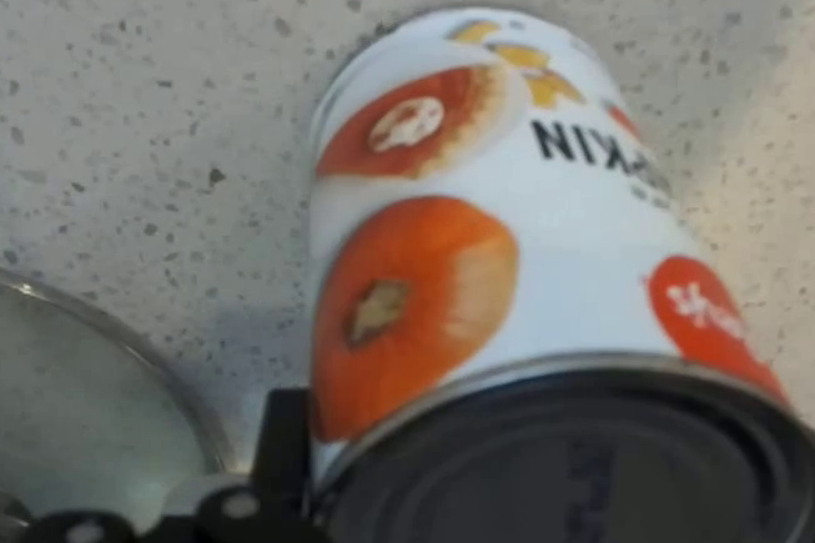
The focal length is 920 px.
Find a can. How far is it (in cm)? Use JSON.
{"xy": [566, 456], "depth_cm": 12.4}
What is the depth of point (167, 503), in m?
0.277
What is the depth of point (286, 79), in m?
0.205
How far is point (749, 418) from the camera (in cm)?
11.8
